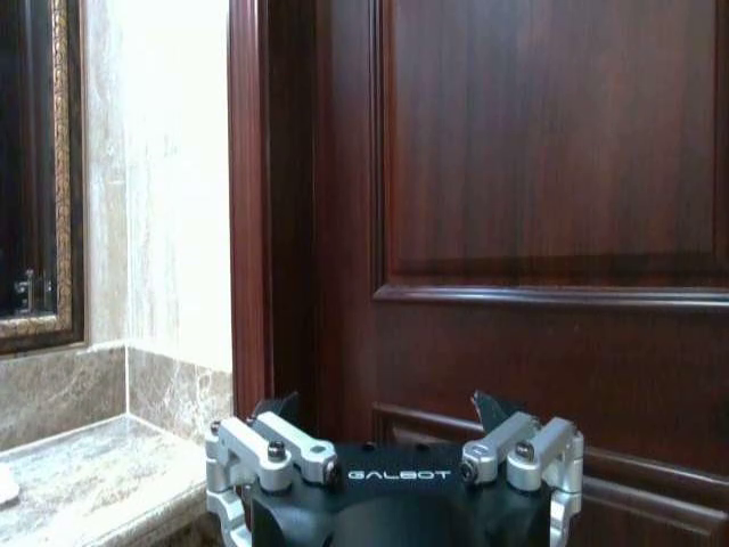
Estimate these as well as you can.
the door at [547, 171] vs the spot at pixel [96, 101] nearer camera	the door at [547, 171]
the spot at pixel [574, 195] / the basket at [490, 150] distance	not in view
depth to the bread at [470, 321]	can't see any bread
